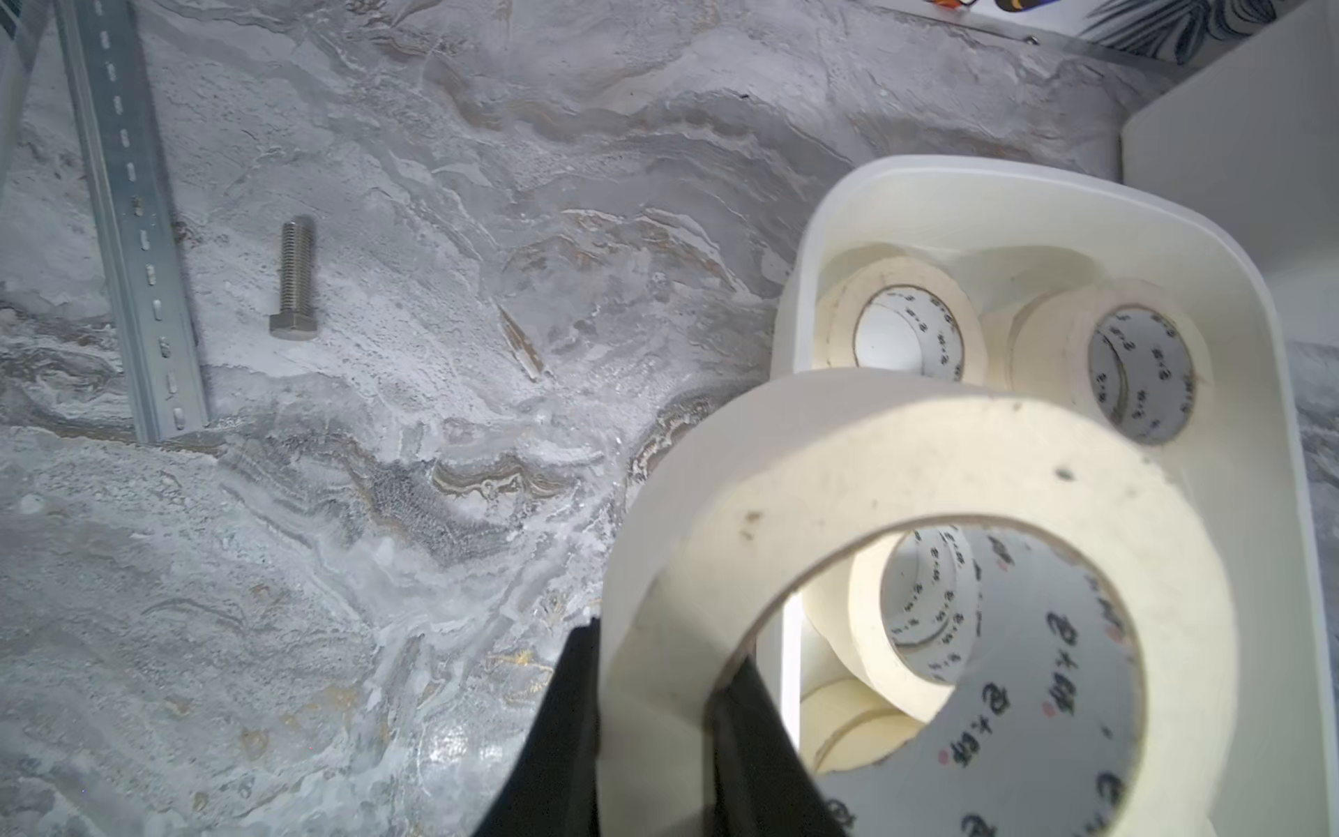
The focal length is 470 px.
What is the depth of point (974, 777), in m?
0.105
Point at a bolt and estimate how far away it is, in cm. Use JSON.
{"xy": [290, 323], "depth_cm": 26.0}
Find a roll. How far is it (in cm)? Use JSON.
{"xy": [881, 451], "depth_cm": 6.9}
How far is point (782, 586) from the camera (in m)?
0.071
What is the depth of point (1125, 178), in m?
0.392
